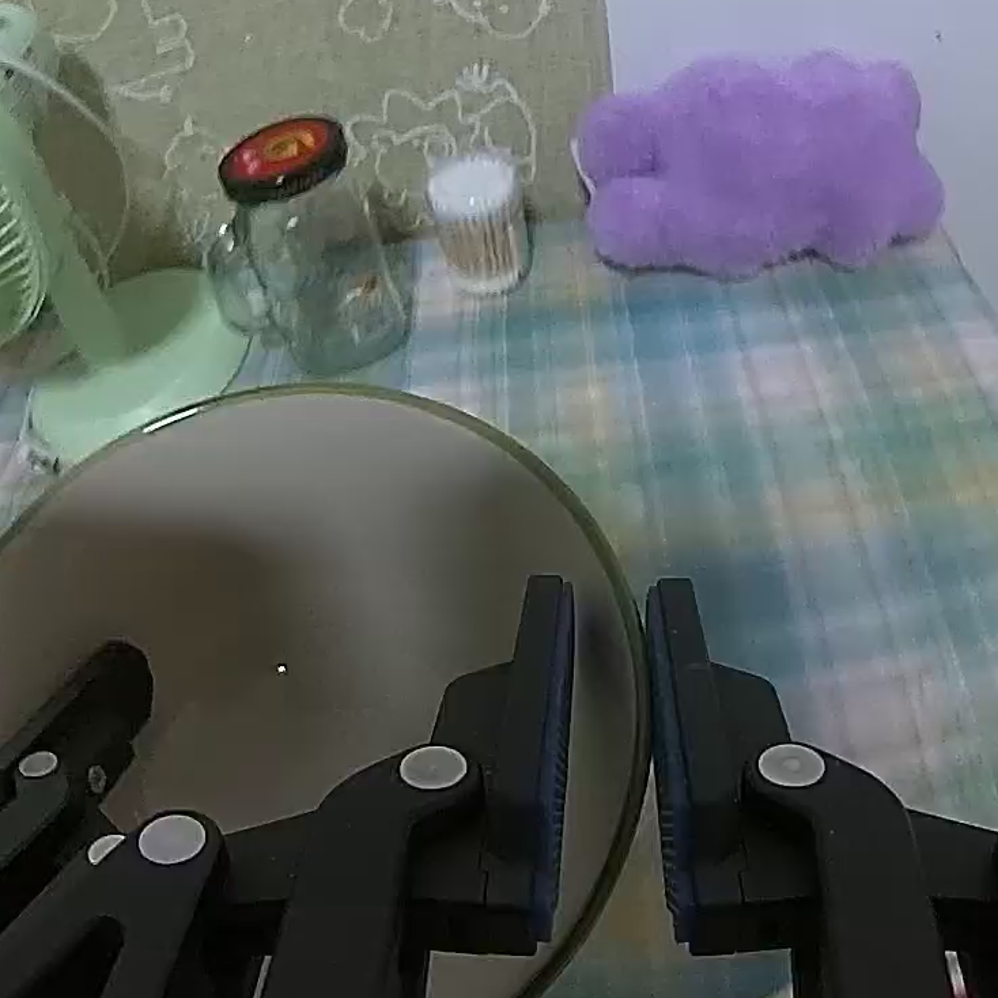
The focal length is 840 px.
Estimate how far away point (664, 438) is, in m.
0.43
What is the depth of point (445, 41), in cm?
48.4
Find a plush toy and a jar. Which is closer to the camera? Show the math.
Plush toy: pixel (732, 169), depth ≈ 47.5 cm
Jar: pixel (324, 261), depth ≈ 42.9 cm
Depths: 42.9 < 47.5
Closer: jar
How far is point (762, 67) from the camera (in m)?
0.48
